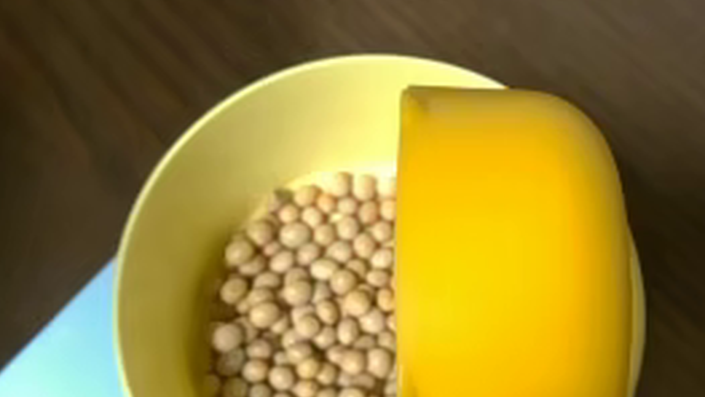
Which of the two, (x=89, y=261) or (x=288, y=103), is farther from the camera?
(x=89, y=261)

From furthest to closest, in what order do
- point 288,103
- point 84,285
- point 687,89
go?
point 687,89 > point 84,285 > point 288,103

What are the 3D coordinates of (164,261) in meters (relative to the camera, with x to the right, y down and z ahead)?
(-0.045, 0.015, 0.210)

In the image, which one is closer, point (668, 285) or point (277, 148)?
point (277, 148)

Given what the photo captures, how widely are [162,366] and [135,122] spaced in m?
0.121

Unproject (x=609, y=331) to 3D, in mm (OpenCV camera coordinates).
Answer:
(32, 16, 104)

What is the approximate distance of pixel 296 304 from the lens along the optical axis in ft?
0.745

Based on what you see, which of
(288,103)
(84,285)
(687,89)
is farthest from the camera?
(687,89)

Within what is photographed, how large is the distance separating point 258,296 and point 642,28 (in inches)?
7.02

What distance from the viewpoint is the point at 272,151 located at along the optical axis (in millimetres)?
228

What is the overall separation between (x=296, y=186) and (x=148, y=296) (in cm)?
5.5

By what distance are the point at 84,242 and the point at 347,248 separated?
0.325ft

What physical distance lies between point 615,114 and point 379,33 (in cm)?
8.7

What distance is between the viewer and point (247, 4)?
317mm

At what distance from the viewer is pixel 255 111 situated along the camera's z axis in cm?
21.6

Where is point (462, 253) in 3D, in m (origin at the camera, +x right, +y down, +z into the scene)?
(0.013, 0.007, 0.103)

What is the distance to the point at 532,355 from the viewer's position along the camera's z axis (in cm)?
10.1

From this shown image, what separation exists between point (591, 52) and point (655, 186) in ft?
0.176

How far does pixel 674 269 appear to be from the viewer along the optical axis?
0.286 metres

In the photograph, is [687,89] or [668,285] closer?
[668,285]

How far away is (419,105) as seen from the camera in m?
0.117

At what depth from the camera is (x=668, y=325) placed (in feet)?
0.916

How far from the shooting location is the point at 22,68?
30.7 cm
